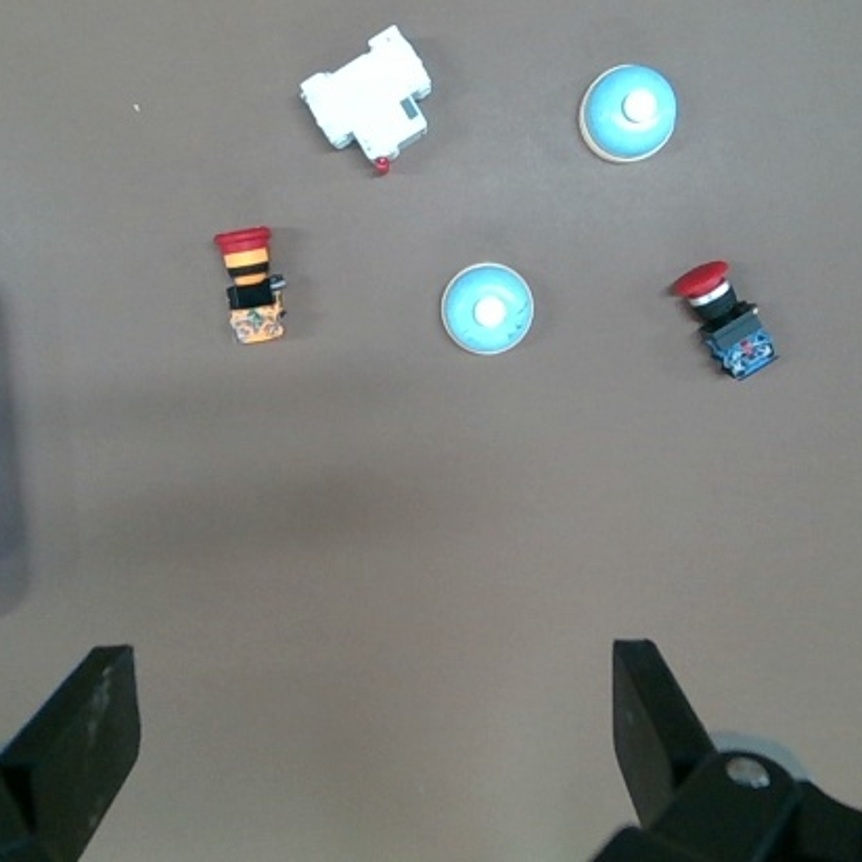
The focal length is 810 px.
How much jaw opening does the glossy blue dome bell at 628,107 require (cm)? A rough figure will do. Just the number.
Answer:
6
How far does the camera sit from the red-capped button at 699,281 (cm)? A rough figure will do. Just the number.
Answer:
54
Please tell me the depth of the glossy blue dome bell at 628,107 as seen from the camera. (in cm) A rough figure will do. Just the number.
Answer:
52
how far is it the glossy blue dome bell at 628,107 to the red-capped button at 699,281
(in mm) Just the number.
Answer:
124
